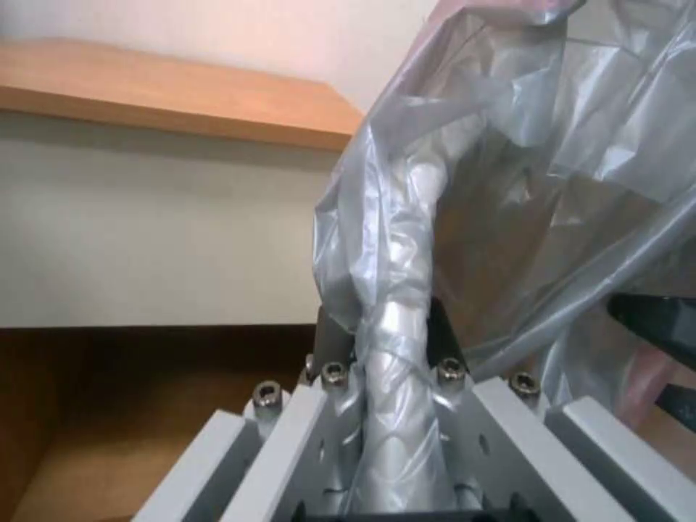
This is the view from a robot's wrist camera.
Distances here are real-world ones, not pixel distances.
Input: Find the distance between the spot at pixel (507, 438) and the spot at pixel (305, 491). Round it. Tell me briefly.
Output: Approximately 5 centimeters.
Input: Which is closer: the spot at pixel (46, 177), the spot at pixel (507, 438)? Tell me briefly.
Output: Looks like the spot at pixel (507, 438).
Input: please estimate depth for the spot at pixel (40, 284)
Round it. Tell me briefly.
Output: Close to 31 centimeters.
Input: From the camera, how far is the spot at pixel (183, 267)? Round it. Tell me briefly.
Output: Somewhere near 34 centimeters.
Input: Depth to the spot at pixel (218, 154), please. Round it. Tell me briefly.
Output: I'd estimate 31 centimeters.
